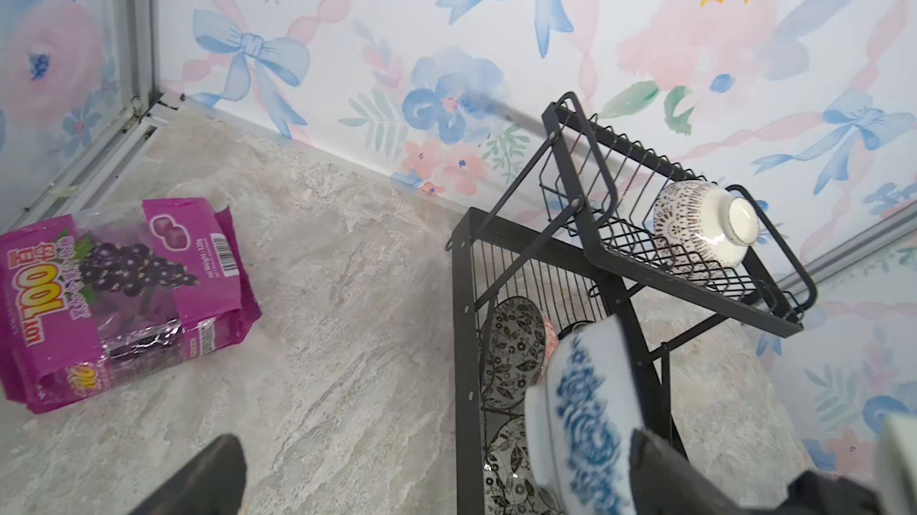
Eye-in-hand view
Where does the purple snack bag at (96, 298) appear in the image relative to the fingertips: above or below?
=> above
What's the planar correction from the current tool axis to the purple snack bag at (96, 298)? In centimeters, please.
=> left 25.6, then down 9.6
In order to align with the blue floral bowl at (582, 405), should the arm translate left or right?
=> right
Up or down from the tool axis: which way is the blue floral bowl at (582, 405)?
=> down
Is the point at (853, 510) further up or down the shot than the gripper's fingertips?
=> down
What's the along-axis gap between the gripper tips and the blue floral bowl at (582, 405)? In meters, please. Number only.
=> 0.076
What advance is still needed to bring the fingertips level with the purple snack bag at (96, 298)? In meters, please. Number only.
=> 0.183
